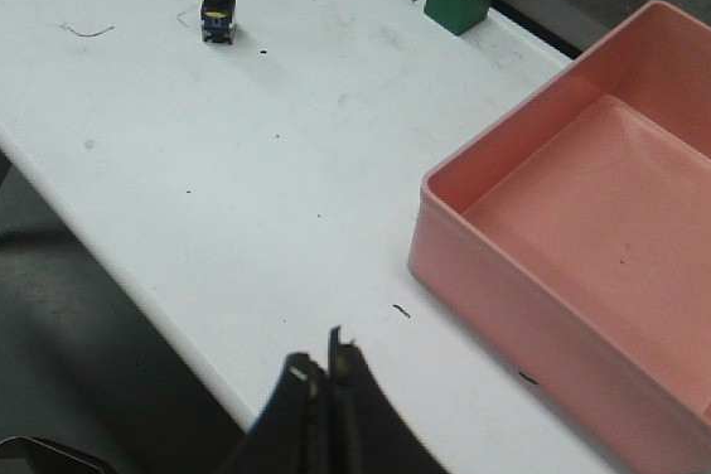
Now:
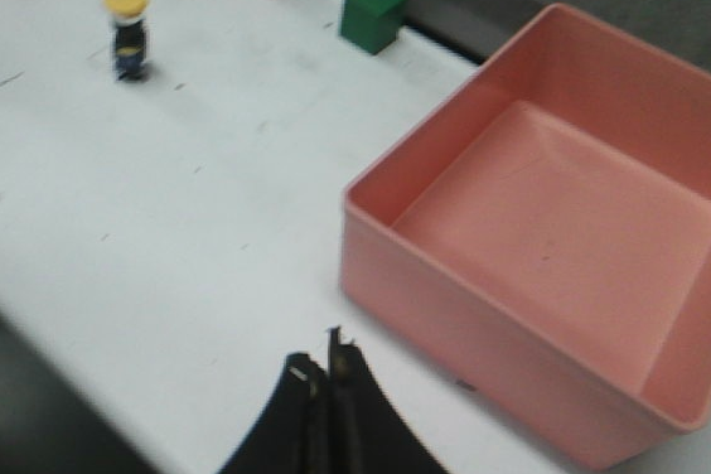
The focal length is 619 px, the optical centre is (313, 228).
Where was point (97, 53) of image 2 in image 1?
[186, 12]
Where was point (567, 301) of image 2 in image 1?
[637, 307]
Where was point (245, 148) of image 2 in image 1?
[323, 120]
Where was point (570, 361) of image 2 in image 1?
[642, 368]
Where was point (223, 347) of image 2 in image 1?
[290, 314]
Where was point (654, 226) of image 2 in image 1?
out of view
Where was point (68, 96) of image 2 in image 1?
[156, 53]
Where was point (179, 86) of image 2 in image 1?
[263, 51]
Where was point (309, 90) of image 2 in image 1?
[391, 66]
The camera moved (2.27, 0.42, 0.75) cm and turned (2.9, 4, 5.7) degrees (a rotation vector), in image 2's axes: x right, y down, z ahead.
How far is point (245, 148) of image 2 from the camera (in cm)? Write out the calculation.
Match in image 1: (323, 120)
Lens distortion: small
Corrected for the turn = (323, 120) rotated by (-2.9, -4, -5.7) degrees = (271, 154)
Shift in x = 271 - 245 = 26 px
Pixels from centre = 271 - 313 = -42 px
Depth = (focal length · move right - pixels from centre · move ahead) / shift = (619 · 2.27 - (-42) · 0.75) / 26 = (1405.13 - (-31.5)) / 26 = 1436.63 / 26 = 55.3 cm
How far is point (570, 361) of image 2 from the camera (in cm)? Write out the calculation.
Match in image 1: (642, 368)
Lens distortion: small
Corrected for the turn = (642, 368) rotated by (-2.9, -4, -5.7) degrees = (605, 365)
Shift in x = 605 - 570 = 35 px
Pixels from centre = 605 - 313 = 292 px
Depth = (focal length · move right - pixels from centre · move ahead) / shift = (619 · 2.27 - 292 · 0.75) / 35 = (1405.13 - 219) / 35 = 1186.13 / 35 = 33.9 cm
